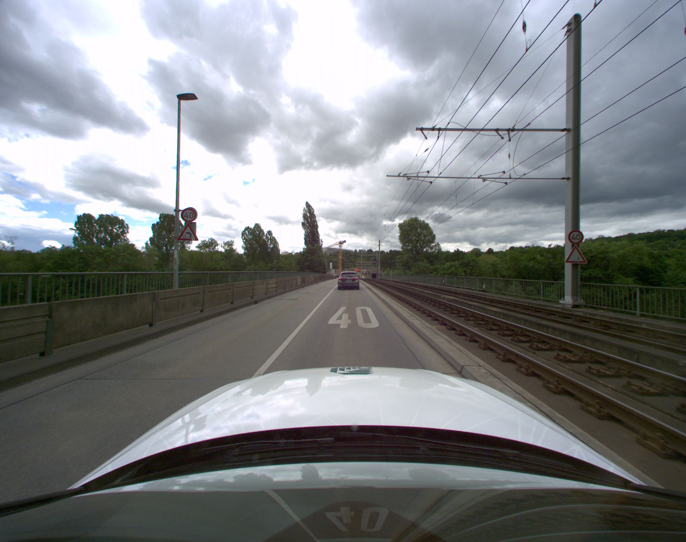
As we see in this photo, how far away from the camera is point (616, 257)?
7103 centimetres

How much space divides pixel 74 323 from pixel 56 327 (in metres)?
0.30

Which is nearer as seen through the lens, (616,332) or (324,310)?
(616,332)

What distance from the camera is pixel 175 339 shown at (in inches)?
222

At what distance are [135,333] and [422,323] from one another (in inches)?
256

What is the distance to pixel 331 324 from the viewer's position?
7.21 m

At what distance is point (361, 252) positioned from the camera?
260ft

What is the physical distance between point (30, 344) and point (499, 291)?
18869 mm

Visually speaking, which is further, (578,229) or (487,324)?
(578,229)

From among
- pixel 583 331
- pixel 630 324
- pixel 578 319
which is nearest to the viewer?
pixel 583 331

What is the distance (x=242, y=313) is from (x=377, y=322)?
492cm

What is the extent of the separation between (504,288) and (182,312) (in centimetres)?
1655

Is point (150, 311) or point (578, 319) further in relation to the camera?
point (578, 319)

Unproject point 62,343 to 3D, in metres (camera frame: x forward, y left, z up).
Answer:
(4.23, 4.69, -1.21)

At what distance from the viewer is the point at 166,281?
10273 mm

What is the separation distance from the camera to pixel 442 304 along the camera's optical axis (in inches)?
447

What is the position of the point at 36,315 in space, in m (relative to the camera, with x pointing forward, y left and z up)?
(3.88, 4.70, -0.68)

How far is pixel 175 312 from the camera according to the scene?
700cm

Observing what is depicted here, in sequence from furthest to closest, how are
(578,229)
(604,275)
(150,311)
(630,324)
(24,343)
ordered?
(604,275)
(578,229)
(630,324)
(150,311)
(24,343)

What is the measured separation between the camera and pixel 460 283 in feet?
72.6

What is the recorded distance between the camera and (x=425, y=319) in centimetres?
807

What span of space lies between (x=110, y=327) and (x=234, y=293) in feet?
17.6

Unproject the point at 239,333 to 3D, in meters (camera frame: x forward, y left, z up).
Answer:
(6.16, 2.60, -1.52)
